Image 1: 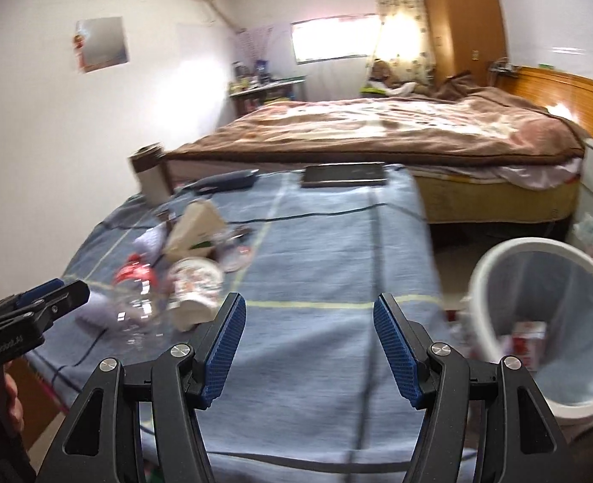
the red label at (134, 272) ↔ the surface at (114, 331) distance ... 9 centimeters
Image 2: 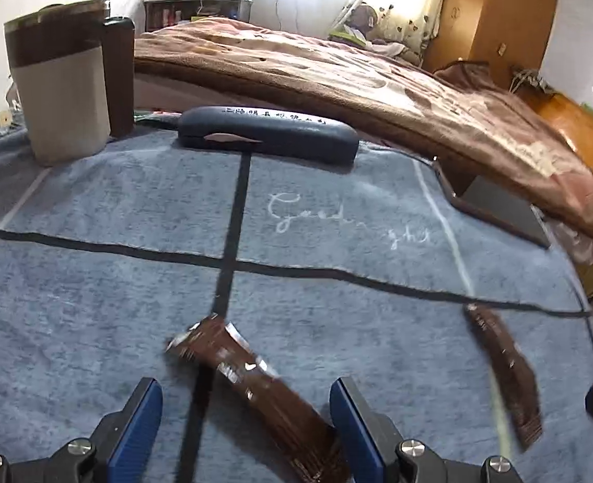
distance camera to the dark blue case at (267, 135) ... 24 centimeters
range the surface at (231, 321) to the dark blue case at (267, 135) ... 16 centimeters
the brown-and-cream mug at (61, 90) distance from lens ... 16 centimeters
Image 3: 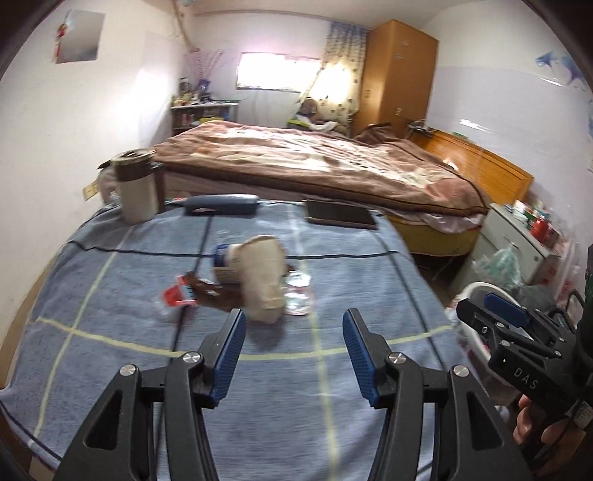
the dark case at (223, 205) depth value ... 41 centimeters
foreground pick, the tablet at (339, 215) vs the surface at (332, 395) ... The surface at (332, 395)
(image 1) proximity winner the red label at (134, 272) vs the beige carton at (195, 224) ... The red label
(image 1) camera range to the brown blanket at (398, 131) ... 89 centimeters
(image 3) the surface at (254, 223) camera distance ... 41 centimeters
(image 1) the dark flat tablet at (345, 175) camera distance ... 46 centimeters
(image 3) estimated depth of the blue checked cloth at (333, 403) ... 18 centimeters
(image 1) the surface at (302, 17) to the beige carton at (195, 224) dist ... 298 centimeters
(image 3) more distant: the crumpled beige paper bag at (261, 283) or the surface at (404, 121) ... The surface at (404, 121)
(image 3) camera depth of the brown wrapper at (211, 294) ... 26 centimeters
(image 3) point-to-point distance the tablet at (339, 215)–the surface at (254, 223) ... 18 centimeters
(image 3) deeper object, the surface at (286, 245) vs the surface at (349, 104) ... The surface at (349, 104)
